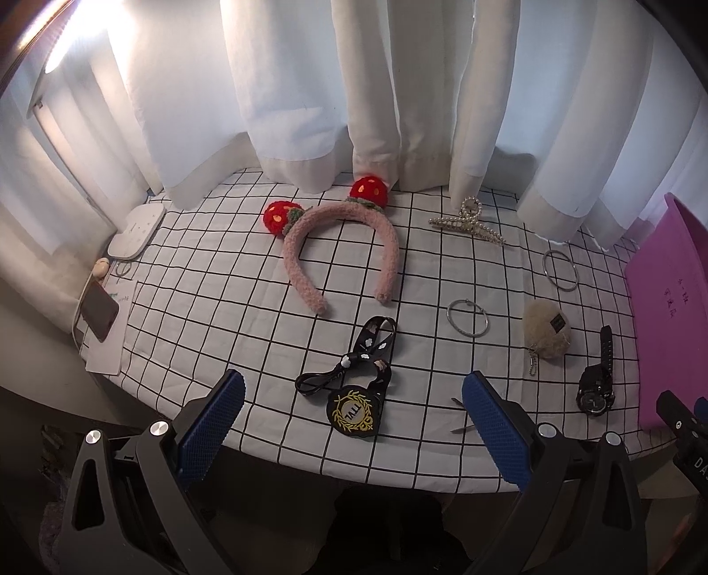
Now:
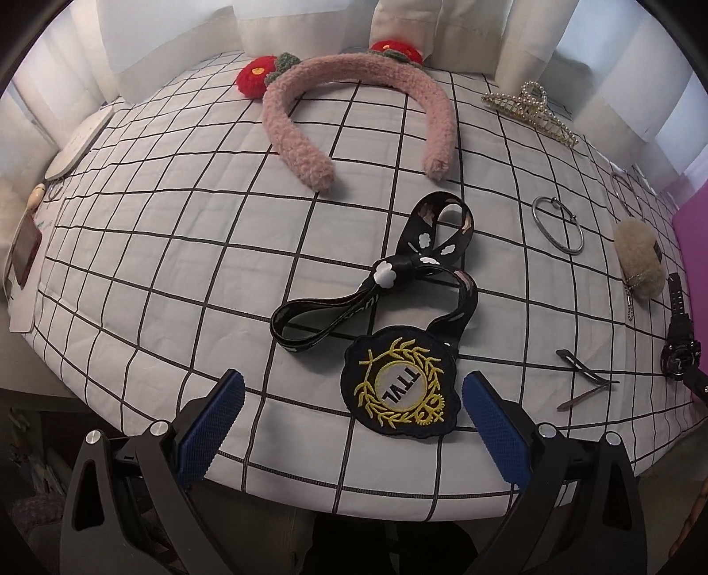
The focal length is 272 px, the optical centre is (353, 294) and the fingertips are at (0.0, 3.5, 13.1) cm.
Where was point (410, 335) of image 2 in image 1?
[357, 389]
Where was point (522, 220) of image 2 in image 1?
[437, 320]
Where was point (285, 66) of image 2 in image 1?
[294, 219]
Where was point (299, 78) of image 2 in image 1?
[304, 227]
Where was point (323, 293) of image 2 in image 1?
[318, 370]
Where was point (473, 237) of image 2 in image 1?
[400, 336]
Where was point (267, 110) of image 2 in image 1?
[286, 260]
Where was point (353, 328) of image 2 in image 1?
[333, 385]
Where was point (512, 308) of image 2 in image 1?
[421, 375]
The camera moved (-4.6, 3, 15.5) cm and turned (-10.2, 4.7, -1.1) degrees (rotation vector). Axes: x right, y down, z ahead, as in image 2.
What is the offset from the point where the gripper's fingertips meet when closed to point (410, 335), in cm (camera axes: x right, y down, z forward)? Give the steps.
Same point in image 1: (357, 389)
Lens distortion: small
Without the rotation = (357, 389) rotated by (10.2, -4.7, 1.1) degrees = (334, 337)
Parallax in x = 334 - 410 = -76 px
Pixels from centre = 334 - 353 = -19 px
Depth = (focal length * move right - pixels from centre * move ahead) / parallax = (272 * (-4.6) - (-19) * 15.5) / (-76) = (-1251.2 - (-294.5)) / (-76) = -956.7 / (-76) = 12.6 cm
Right of the camera = (x - centre x) * depth / focal length = (410 - 353) * 12.6 / 272 = 2.6 cm
Down from the camera = (y - centre y) * depth / focal length = (335 - 294) * 12.6 / 272 = 1.9 cm
From the fingertips = (right, down, depth) - fingertips = (2.6, 1.9, 12.6) - (0.0, 3.5, 13.1) = (2.6, -1.6, -0.5) cm
Would the fingertips close on that exact spot? maybe
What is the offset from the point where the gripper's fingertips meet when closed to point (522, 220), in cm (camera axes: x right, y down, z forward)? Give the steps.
Same point in image 1: (437, 320)
Lens distortion: too large to triangulate
Estimated depth: about 16.0 cm
Right of the camera: about 12.0 cm
Down from the camera: about -5.2 cm
From the fingertips = (right, down, depth) - fingertips = (12.0, -5.2, 16.0) - (0.0, 3.5, 13.1) = (12.0, -8.7, 2.9) cm
Would the fingertips close on that exact spot? no
